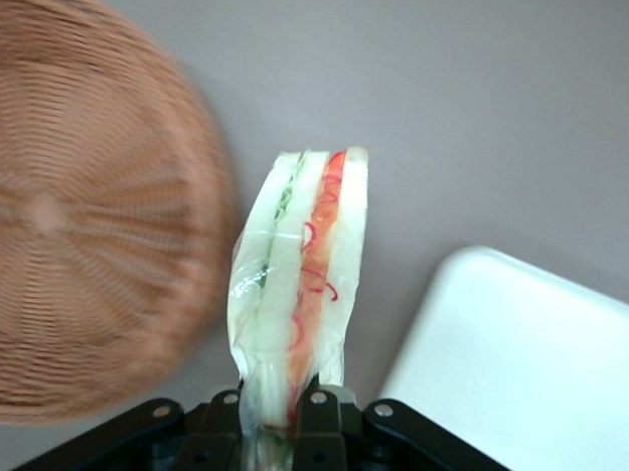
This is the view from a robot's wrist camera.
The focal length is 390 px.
**What is the depth value of point (516, 454)? (Unit: centimeters)**
32.5

**Depth of the tray at (524, 369) from the viewer? (Unit: centimeters)**
31.6

**What is the depth value of the sandwich at (301, 288)? (Unit: centimeters)**
14.0

